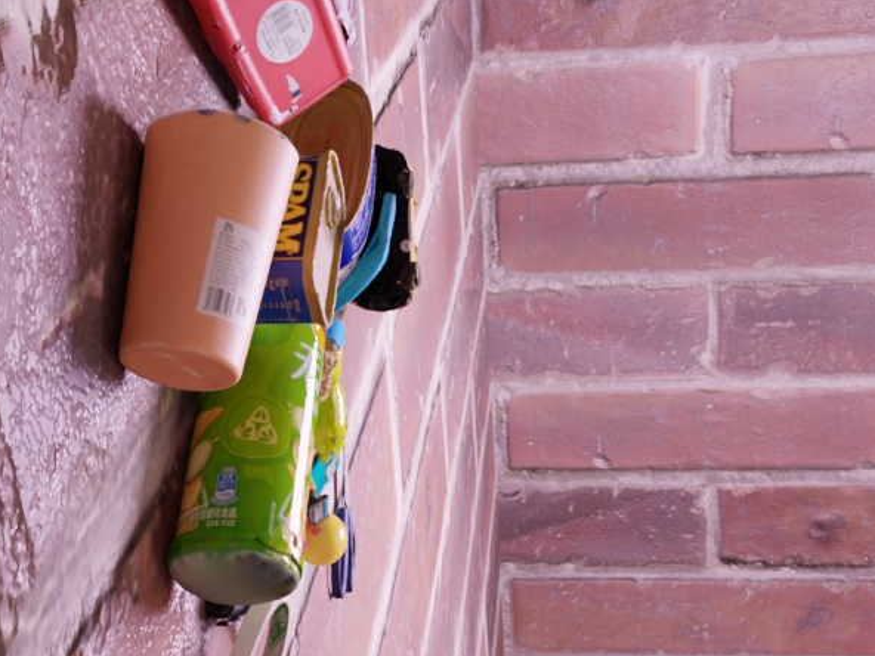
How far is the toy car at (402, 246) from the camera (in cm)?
124.4
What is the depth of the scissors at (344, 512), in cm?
119.5
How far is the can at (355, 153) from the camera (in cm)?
97.0
